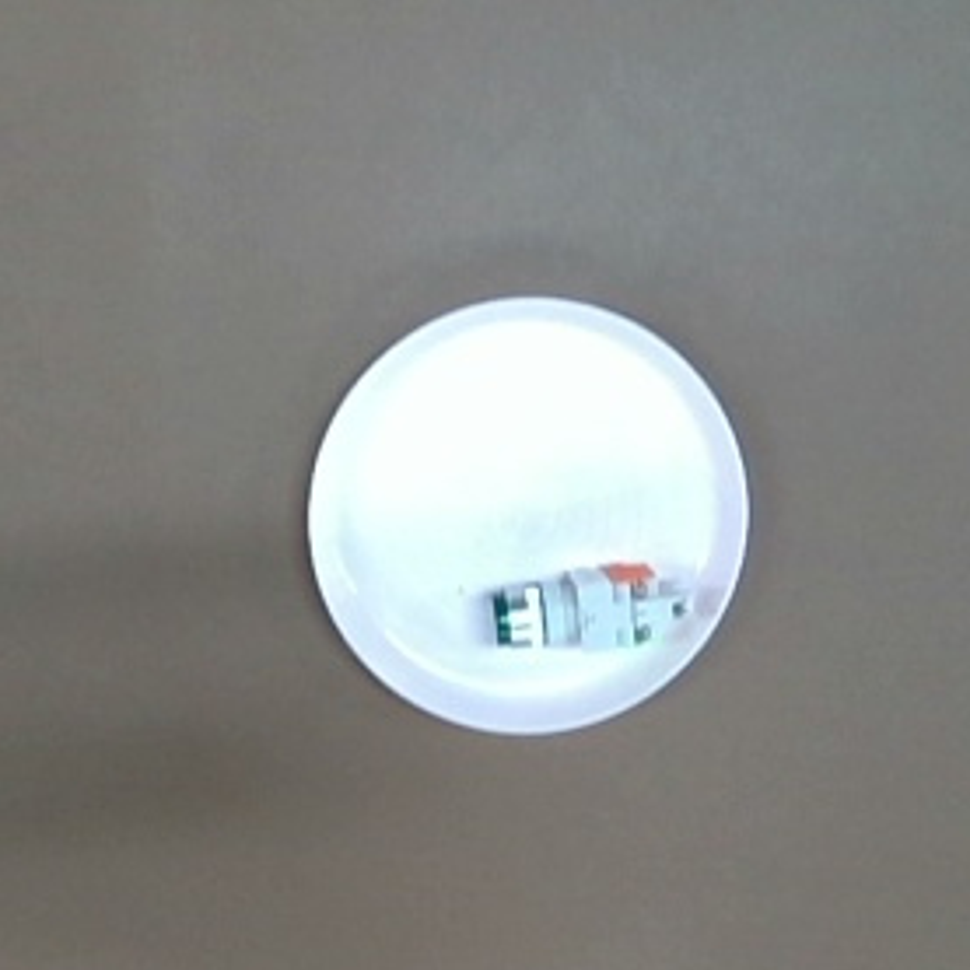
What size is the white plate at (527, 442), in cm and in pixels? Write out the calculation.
True span ≈ 18.6 cm
Edges: (309, 516), (744, 516)
Span in pixels = 744 − 309 = 435 px
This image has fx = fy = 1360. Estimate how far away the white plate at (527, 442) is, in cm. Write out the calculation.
Depth = focal length × true span ÷ span in pixels = 1360 × 18.6 ÷ 435 = 58.2 cm
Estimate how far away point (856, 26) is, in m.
0.555
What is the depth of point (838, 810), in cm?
60.9
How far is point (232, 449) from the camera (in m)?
0.591
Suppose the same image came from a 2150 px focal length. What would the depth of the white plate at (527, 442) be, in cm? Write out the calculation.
Depth = focal length × true span ÷ span in pixels = 2150 × 18.6 ÷ 435 = 91.9 cm
